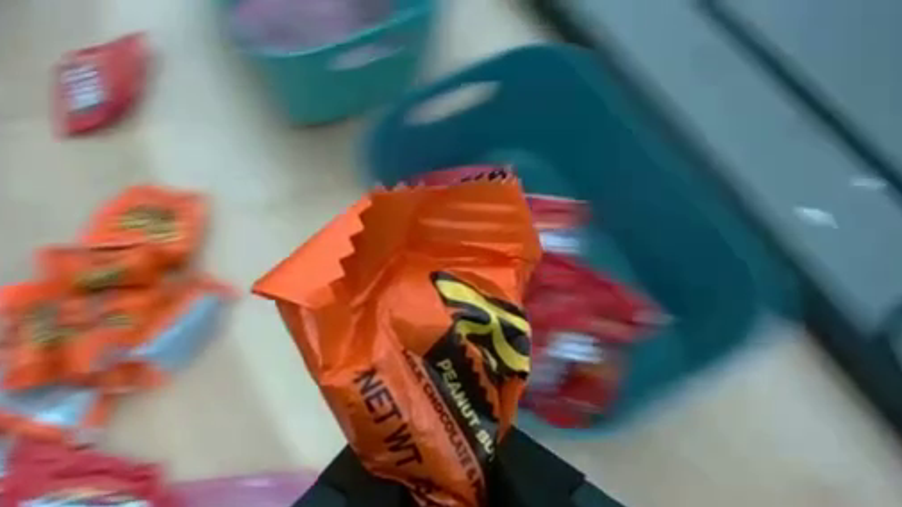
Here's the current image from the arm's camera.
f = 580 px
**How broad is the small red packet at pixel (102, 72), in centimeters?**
6.6 cm

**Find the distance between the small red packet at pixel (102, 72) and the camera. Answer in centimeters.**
40.3 cm

